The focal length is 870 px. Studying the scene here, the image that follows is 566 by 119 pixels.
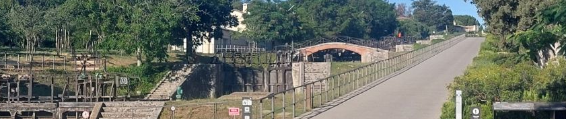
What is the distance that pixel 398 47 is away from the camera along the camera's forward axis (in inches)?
2892

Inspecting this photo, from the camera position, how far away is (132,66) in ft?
180

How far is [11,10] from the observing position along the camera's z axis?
67.3 m

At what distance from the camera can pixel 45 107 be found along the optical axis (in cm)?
3716

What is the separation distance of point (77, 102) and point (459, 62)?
30.9 meters

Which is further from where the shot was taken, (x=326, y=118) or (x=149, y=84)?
(x=149, y=84)

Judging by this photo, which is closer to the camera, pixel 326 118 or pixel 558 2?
pixel 558 2

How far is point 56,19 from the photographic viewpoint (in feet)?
206

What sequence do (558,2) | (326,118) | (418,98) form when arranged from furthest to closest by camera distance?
(418,98), (326,118), (558,2)

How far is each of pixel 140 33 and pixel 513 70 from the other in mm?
30142

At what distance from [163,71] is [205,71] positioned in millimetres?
3152

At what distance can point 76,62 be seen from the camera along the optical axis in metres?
55.0

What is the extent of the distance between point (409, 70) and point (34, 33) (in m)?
28.6

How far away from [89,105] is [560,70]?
66.1 ft

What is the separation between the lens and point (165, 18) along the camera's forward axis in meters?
53.1

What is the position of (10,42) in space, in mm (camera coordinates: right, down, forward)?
(-19092, -1175, 59917)

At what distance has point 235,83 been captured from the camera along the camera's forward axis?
197 ft

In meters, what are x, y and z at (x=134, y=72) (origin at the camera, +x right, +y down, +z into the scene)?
(-8.96, 0.77, 51.87)

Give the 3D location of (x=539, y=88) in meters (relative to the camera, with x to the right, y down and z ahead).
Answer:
(7.08, 0.80, 24.38)

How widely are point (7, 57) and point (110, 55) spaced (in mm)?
7236

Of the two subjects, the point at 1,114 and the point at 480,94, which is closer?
the point at 480,94

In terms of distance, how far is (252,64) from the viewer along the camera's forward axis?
6294 cm

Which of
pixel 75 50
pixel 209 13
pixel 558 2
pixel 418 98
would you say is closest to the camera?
pixel 558 2
